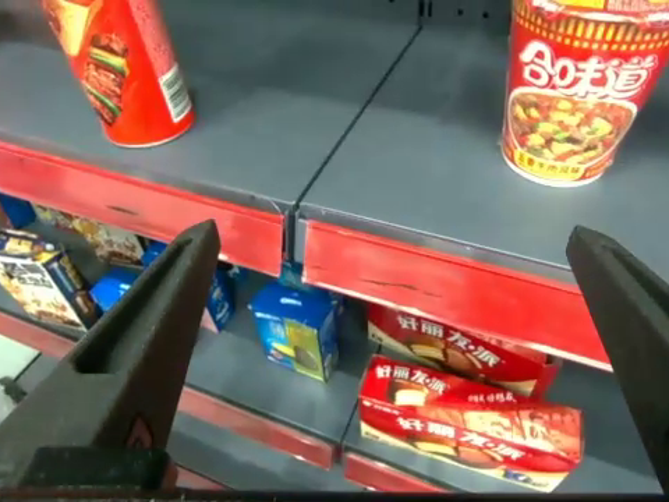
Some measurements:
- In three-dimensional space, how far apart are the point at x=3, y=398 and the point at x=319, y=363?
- 1201 millimetres
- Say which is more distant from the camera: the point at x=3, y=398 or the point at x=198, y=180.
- the point at x=3, y=398
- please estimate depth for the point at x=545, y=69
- 231 millimetres
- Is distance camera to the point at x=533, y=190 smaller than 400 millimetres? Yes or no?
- yes
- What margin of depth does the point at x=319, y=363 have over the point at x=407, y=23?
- 178 millimetres
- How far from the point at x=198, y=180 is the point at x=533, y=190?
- 221 millimetres
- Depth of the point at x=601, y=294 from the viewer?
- 103 millimetres
